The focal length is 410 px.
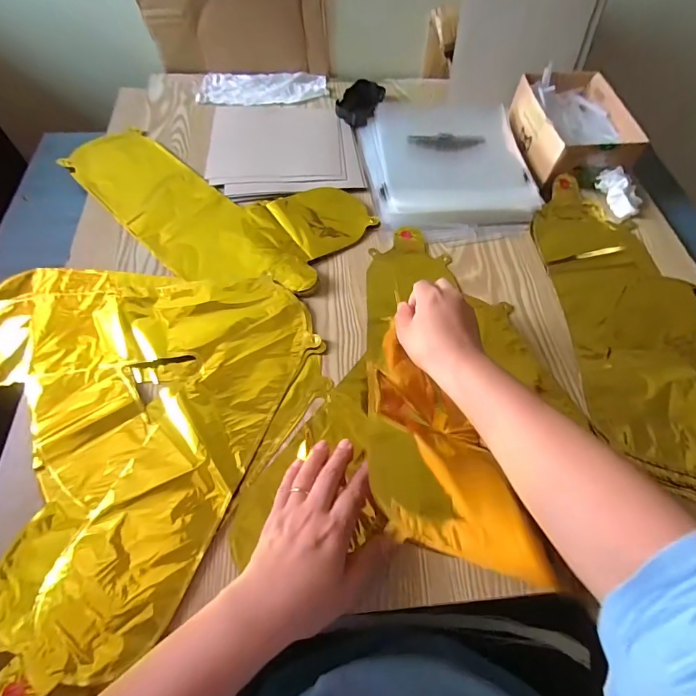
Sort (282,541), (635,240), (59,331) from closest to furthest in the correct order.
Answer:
(282,541), (59,331), (635,240)

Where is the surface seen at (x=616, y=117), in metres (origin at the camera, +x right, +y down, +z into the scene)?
(0.403, -0.346, 0.608)

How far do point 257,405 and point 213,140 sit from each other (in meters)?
0.46

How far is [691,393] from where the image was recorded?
1.407ft

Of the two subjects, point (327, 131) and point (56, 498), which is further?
point (327, 131)

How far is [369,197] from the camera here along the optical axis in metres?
0.58

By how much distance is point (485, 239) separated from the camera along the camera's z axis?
545 mm

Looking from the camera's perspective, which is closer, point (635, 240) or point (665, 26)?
point (635, 240)

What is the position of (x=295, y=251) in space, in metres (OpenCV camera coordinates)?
(-0.066, -0.122, 0.512)

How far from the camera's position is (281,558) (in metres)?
0.30

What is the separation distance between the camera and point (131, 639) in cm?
30.9

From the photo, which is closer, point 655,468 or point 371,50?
point 655,468

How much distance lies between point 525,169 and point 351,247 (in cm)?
28.5

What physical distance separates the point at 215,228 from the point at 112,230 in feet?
0.44

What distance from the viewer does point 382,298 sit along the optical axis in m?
0.47

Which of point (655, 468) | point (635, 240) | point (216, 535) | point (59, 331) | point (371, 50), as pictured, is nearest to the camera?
point (216, 535)

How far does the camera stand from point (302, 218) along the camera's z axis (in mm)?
543

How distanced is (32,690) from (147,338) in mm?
298

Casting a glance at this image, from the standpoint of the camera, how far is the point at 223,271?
0.49m

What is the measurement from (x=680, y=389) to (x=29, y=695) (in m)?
0.63

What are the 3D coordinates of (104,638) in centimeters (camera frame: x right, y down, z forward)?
(-18.5, 22.1, 30.8)

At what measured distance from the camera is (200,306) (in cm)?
46.6

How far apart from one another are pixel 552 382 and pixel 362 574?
279mm
